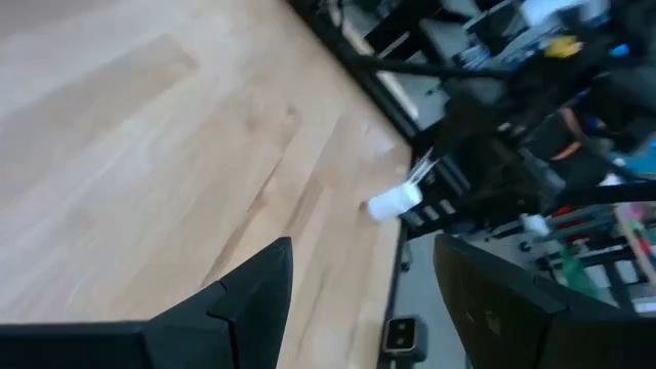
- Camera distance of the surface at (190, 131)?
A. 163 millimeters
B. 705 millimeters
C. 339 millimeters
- C
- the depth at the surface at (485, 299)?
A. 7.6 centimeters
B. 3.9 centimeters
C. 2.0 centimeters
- A
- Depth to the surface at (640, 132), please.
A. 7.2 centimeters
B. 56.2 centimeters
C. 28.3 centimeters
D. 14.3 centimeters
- C
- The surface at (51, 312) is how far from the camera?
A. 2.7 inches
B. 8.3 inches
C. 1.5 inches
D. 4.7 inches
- B
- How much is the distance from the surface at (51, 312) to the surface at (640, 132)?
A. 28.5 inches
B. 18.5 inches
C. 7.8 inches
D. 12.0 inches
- B
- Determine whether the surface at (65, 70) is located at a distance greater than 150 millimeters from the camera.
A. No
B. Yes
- B
